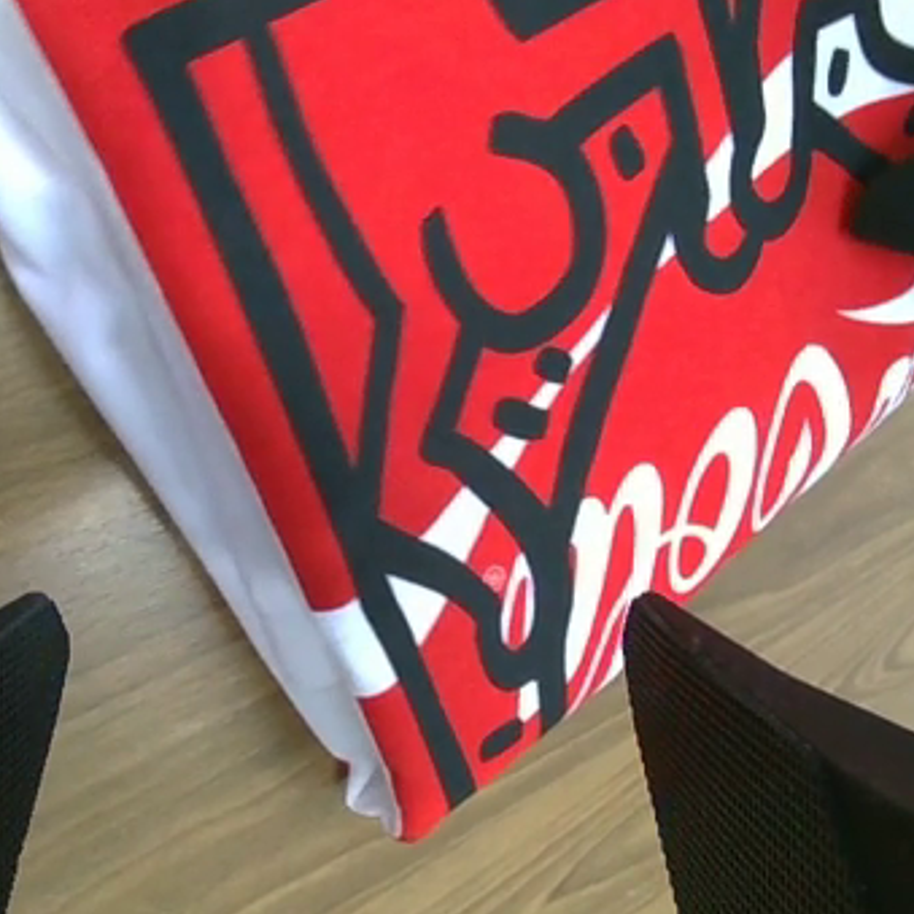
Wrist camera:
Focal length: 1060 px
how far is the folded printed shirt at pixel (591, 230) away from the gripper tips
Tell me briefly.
I'd put it at 9.0cm.
